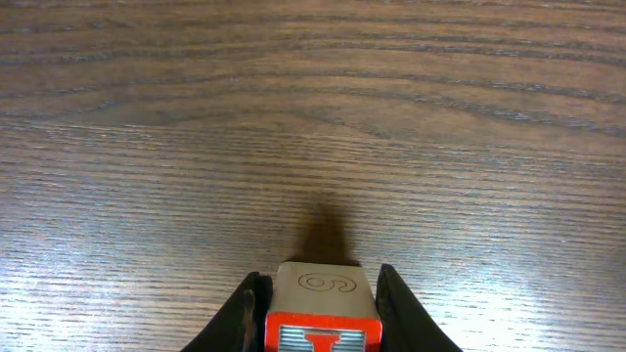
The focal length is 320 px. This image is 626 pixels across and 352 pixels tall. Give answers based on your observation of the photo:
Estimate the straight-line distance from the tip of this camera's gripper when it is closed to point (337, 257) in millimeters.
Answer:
20

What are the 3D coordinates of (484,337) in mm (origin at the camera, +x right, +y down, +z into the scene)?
(64, 60, 118)

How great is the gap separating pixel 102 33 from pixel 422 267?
132mm

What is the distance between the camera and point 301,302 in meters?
0.08

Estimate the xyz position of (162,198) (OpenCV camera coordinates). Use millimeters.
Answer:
(-51, 8, 108)

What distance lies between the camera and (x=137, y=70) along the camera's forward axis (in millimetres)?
102

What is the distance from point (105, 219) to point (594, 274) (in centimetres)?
17.6

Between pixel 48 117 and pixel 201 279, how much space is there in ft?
0.24

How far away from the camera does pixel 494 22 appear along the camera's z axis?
0.10 meters

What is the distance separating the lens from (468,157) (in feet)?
0.35

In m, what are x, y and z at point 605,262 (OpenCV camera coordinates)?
(0.106, 0.031, 0.114)

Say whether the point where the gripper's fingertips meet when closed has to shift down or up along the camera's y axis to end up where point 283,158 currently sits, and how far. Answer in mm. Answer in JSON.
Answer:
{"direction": "up", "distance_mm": 40}

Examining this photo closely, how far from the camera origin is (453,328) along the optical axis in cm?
11.7

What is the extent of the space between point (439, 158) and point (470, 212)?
0.88 inches

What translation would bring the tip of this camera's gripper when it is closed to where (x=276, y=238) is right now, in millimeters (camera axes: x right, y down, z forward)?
(-12, -12, 16)

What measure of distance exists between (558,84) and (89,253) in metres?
0.17

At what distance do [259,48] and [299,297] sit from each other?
7.6 centimetres

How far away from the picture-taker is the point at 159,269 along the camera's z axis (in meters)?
0.11

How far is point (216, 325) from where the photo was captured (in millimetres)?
65

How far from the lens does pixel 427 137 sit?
10.7 centimetres

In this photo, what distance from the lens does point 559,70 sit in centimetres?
10.4

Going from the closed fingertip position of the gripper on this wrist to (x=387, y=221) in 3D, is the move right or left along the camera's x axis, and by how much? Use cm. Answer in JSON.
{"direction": "right", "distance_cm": 2.7}
